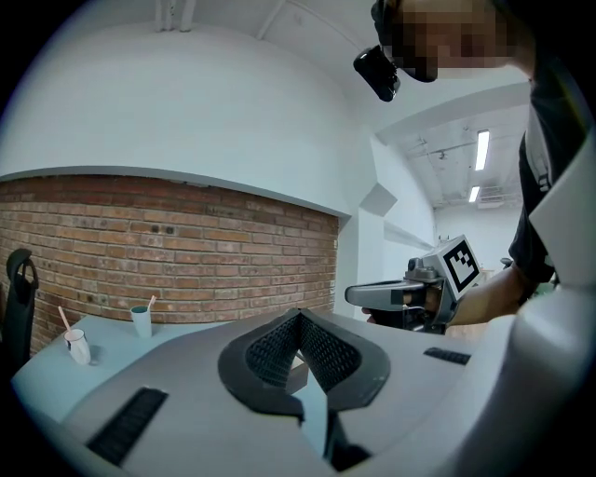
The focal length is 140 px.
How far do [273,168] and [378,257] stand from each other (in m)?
1.03

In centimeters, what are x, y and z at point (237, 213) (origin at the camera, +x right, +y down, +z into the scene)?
(-31.3, -13.2, 69.2)

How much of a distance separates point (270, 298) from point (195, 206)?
2.075ft

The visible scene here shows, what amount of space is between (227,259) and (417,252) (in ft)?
12.11

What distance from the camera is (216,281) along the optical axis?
2.026 ft

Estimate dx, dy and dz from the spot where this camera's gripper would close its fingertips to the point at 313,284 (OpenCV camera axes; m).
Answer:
(0.097, 0.263, 0.840)

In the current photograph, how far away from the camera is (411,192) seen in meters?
2.12

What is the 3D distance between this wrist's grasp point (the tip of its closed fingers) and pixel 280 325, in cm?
3.2

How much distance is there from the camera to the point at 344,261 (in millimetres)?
1034

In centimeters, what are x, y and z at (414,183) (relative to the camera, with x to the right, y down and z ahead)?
(252.0, -121.8, 241.6)

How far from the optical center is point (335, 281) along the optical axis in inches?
42.46

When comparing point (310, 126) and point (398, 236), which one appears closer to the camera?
point (310, 126)

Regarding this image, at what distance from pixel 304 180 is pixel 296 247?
1.343 feet

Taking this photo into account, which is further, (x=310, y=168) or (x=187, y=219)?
(x=310, y=168)

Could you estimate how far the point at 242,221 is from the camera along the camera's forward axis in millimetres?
705

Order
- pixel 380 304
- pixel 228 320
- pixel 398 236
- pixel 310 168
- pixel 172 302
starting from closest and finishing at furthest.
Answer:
pixel 380 304
pixel 172 302
pixel 228 320
pixel 310 168
pixel 398 236

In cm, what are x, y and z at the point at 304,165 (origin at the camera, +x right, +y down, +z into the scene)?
(3.9, -43.7, 77.4)

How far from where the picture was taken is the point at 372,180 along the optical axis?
0.86 m

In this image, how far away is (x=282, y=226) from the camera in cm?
83.7

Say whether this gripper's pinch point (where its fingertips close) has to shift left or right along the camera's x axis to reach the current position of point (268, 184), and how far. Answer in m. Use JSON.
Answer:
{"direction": "left", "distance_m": 0.151}

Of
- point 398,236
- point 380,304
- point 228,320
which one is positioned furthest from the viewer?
point 398,236

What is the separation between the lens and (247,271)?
0.71 m

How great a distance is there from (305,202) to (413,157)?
3.02 m

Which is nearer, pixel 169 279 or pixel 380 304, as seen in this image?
pixel 380 304

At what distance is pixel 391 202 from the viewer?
41.27 inches

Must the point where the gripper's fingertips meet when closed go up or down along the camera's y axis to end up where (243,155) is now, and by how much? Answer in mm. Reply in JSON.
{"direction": "up", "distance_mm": 447}

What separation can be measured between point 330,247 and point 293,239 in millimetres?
328
